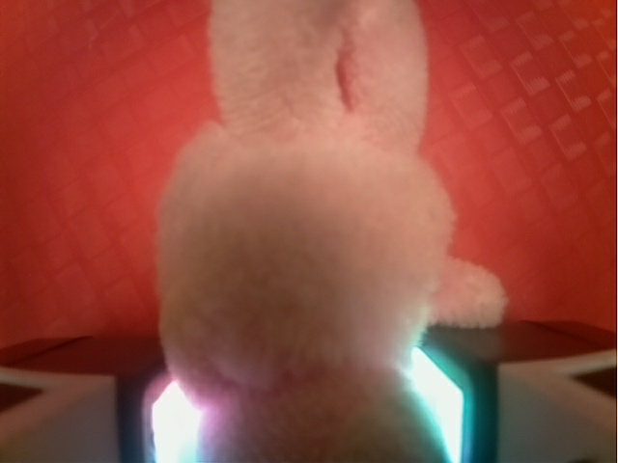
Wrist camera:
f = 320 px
Question: From this vantage point, how far off is pixel (x=558, y=76) (centimeters)? Leave out the unit.
Answer: 7.1

Question: Give me the range from the camera to pixel (x=562, y=105). I need it in centimeters. Leave out the unit.
Answer: 7.1

Question: If you stretched a string from pixel (x=488, y=320) straight to pixel (x=554, y=109), how long would it be (centimeters)? Leave out the unit.
Answer: 5.4

Question: Taking 10 cm as the threshold, is pixel (x=554, y=109) beyond it from the camera? Return a boolean.
Answer: False

Question: What's the depth of pixel (x=228, y=394) in this frame (centimeters)? Leave out the unit.
Answer: 6.0

Question: what is distance between pixel (x=228, y=394) and pixel (x=558, y=76)
I need it in centimeters. Leave out the unit.
Answer: 10.5

Question: What depth does the camera see pixel (x=488, y=320) at (centimeters)? Leave out the unit.
Answer: 6.2

